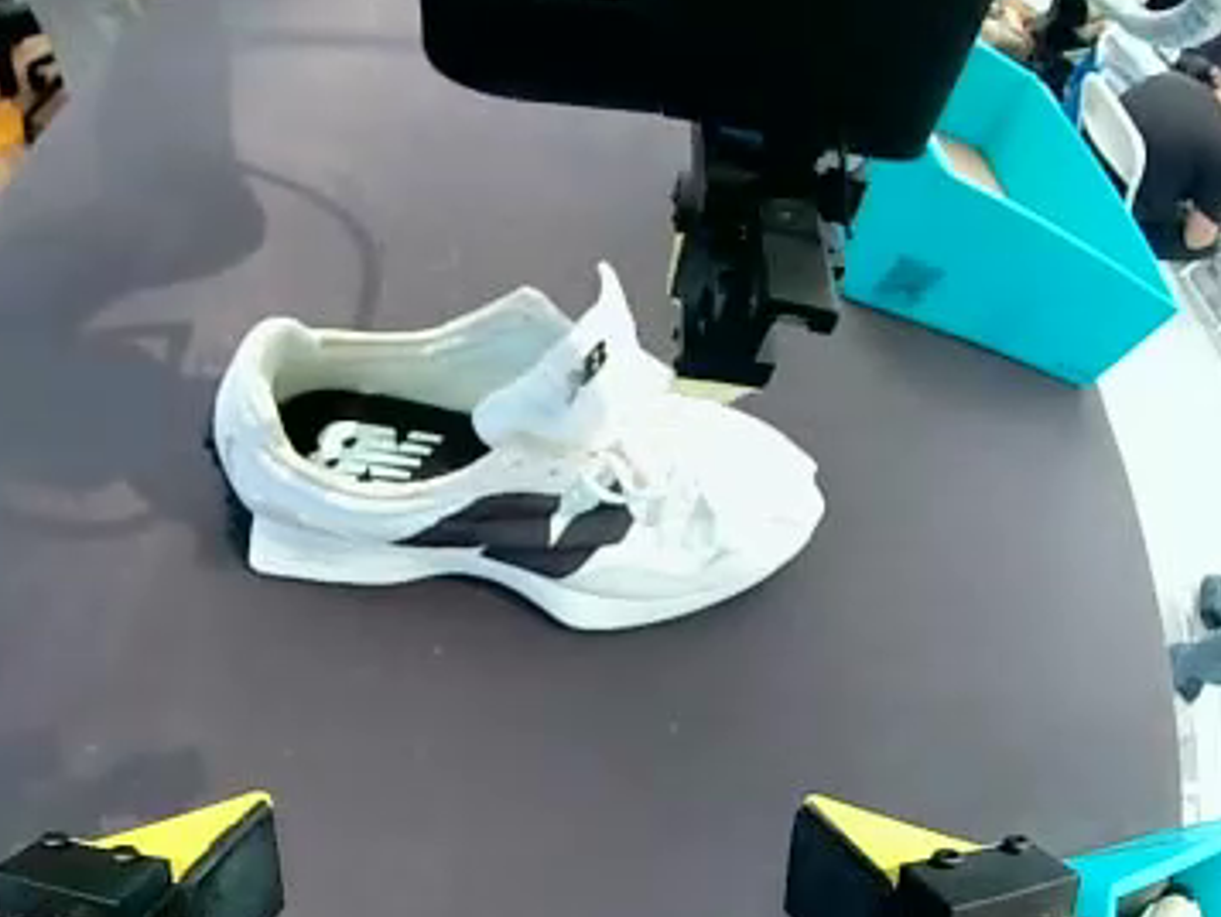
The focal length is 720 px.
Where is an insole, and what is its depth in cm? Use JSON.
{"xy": [371, 439], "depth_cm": 31.8}
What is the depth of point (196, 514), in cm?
33.0
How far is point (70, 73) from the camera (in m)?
0.67
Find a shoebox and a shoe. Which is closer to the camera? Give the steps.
Shoebox: pixel (993, 237), depth ≈ 39.5 cm
Shoe: pixel (514, 449), depth ≈ 26.9 cm
Comparison: 26.9 < 39.5
Closer: shoe
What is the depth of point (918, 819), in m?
0.34
